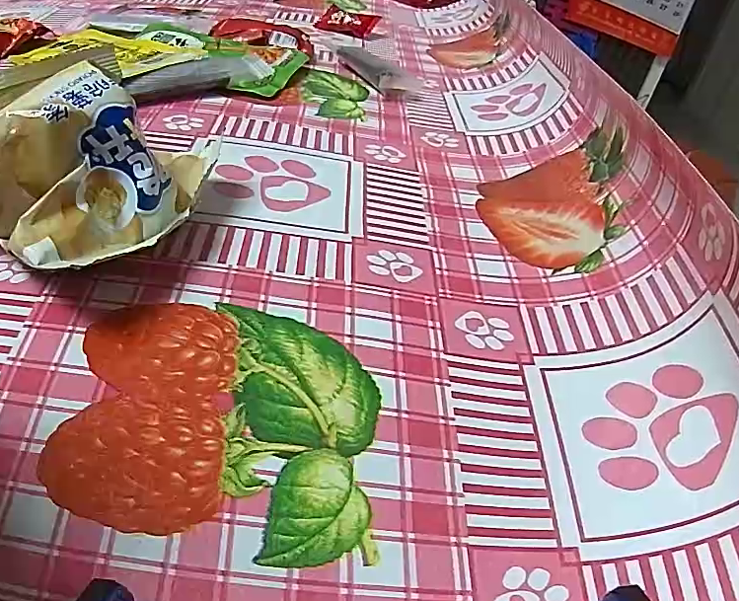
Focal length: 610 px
Let me know whether the spot at 340,187 is farther from the camera than 0.62 metres. Yes or no?
no
Estimate the real-world distance between the spot at 251,449 and the spot at 560,552. (Unit: metres)
approx. 0.082 metres
I'd like the distance from the camera to the spot at 256,161. (Unit: metres)
approx. 0.257 metres
Distance of the spot at 562,59 relative to the spot at 340,187, in metres?
approx. 0.159 metres
What's the camera depth reading for the spot at 644,119, in metres?
approx. 0.212 metres
I need the actual distance from the spot at 644,119 to the spot at 256,161, not the on-screen one. (Unit: metres)
approx. 0.159 metres
Seen from the camera, which is farther off, the spot at 562,59 or the spot at 251,449?
the spot at 562,59
